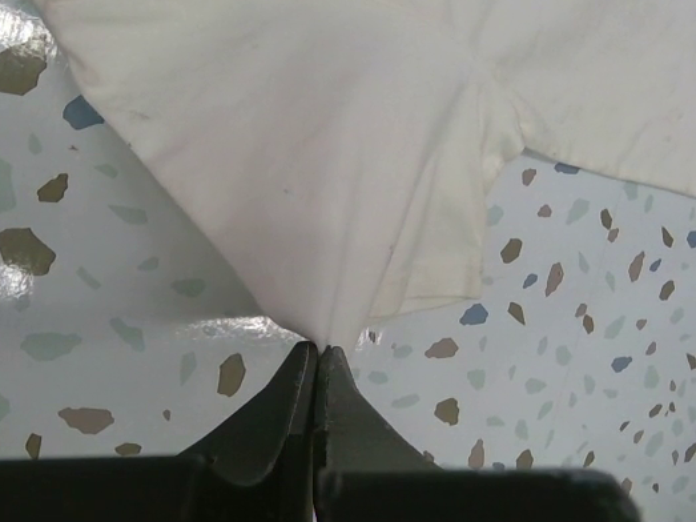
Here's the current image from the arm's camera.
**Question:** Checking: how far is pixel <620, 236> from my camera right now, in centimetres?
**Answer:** around 32.6 cm

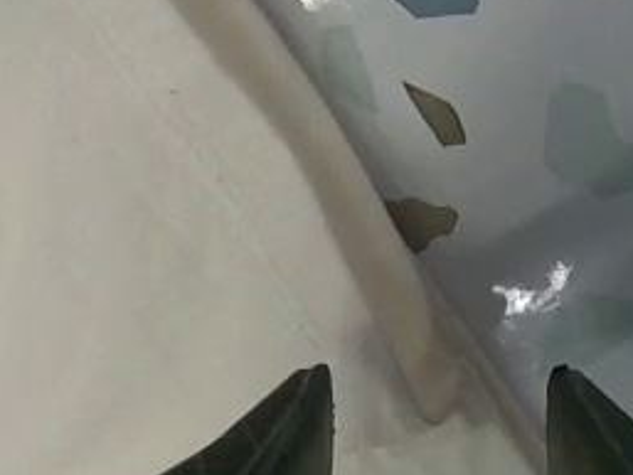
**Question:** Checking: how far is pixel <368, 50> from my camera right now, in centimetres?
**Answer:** around 15.2 cm

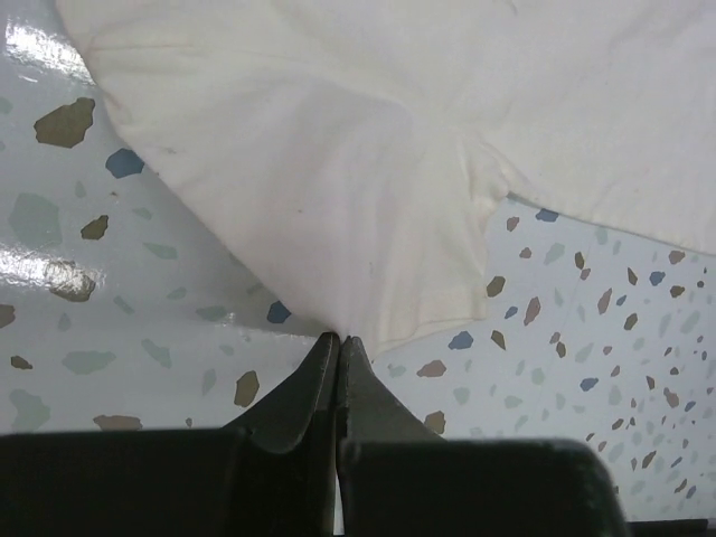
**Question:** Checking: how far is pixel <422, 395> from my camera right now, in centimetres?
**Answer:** around 27.7 cm

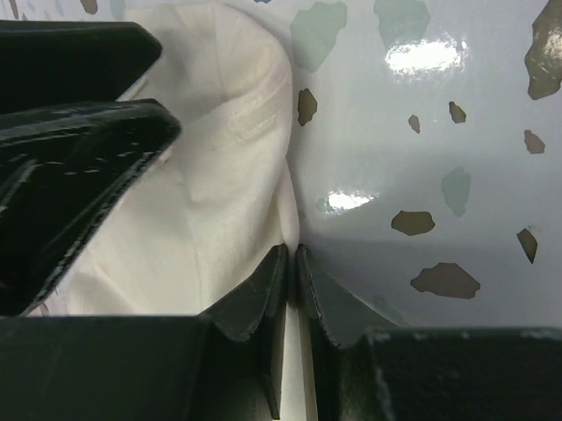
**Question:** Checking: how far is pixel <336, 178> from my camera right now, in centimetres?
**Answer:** around 13.0 cm

